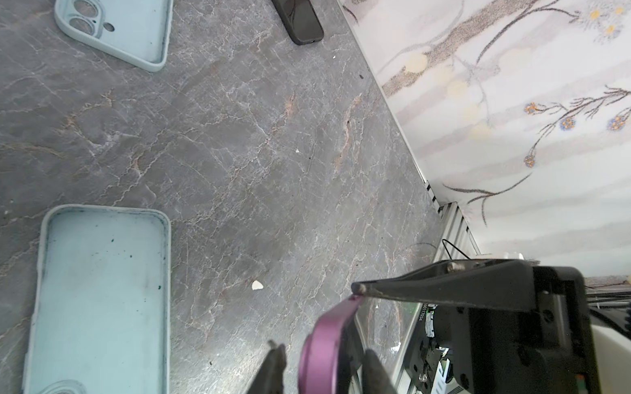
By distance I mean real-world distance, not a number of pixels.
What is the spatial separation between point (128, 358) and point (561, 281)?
0.267 meters

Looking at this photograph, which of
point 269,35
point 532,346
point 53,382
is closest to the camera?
point 532,346

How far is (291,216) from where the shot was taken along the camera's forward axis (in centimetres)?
32.2

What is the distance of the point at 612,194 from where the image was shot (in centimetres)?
49.2

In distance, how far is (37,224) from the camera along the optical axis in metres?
0.184

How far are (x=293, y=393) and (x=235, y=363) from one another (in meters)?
0.202

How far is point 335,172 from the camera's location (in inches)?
15.51

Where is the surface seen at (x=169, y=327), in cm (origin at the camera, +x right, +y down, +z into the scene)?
(-11.2, 9.5, 21.1)

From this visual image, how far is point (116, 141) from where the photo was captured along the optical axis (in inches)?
8.84

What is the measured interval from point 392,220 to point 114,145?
0.387 metres

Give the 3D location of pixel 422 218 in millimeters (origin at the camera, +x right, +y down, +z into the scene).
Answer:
(215, 42, 536)

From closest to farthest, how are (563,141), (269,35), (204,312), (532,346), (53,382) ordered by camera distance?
1. (532,346)
2. (53,382)
3. (204,312)
4. (269,35)
5. (563,141)

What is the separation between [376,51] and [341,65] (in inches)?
7.18

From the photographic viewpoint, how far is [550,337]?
120 millimetres

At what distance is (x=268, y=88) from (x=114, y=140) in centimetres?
18.1

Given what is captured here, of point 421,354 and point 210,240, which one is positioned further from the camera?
point 421,354

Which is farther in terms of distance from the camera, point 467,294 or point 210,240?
point 210,240

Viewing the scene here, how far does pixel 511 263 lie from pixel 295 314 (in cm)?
22.2

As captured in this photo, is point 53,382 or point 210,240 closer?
point 53,382

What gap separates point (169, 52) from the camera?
0.272m

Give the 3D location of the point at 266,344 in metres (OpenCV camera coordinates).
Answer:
(-0.047, 0.136, 0.264)

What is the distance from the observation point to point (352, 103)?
46.4cm

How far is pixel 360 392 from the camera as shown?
0.263 ft
